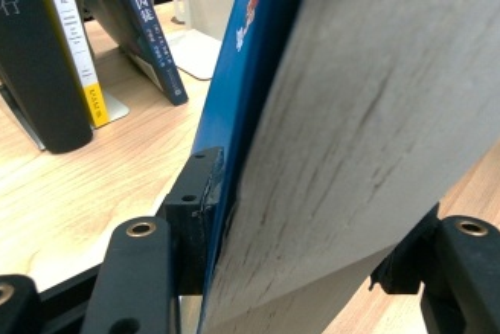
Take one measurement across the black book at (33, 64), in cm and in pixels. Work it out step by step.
True size ~ 4.6 cm
Edges: (2, 83), (63, 48)
Apparent size = sqrt((63 - 2)**2 + (83 - 48)**2) = 70 px
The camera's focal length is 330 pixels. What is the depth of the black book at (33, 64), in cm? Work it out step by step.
Depth = focal length * true size / apparent size = 330 * 4.6 / 70 = 21.7 cm
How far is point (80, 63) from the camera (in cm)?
25.0
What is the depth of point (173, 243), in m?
0.074
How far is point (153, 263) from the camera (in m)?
0.064
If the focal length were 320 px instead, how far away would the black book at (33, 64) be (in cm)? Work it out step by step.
Depth = focal length * true size / apparent size = 320 * 4.6 / 70 = 21.0 cm
